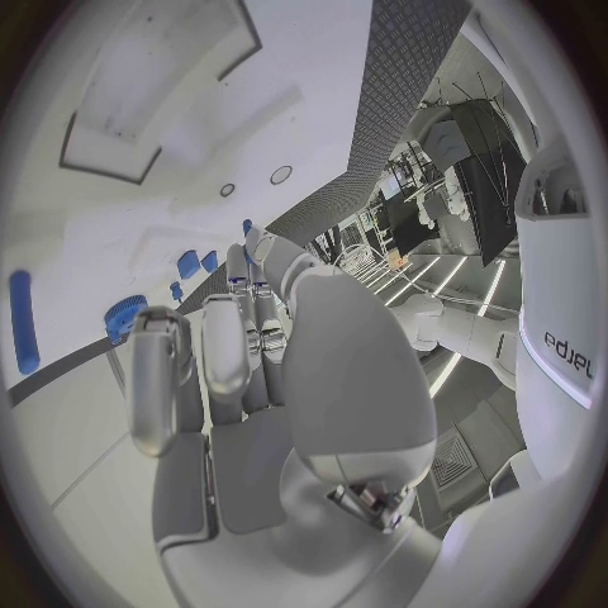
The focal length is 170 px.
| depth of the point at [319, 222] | 42.4 centimeters |
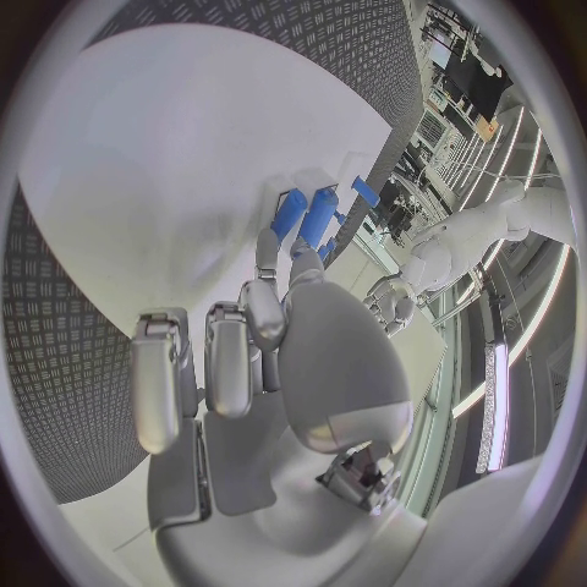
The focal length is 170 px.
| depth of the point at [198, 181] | 6.4 centimeters |
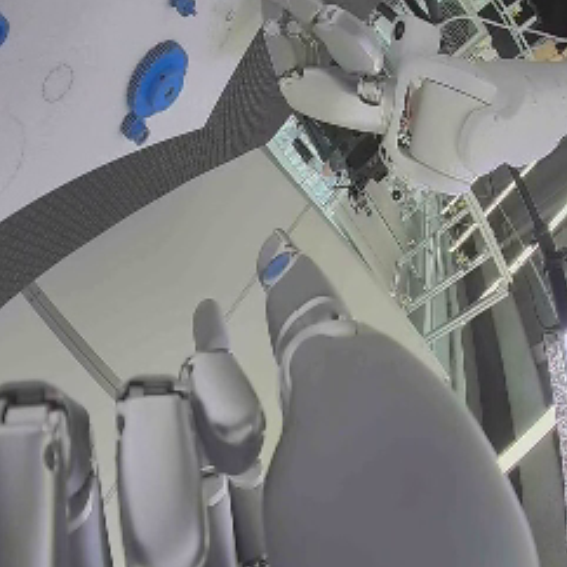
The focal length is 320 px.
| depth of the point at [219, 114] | 46.1 centimeters |
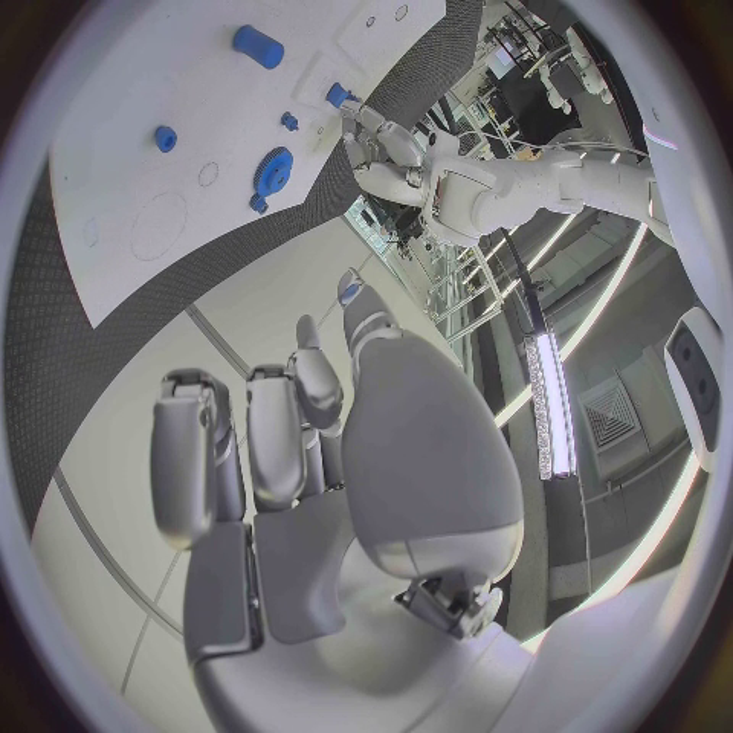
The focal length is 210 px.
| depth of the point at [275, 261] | 101.6 centimeters |
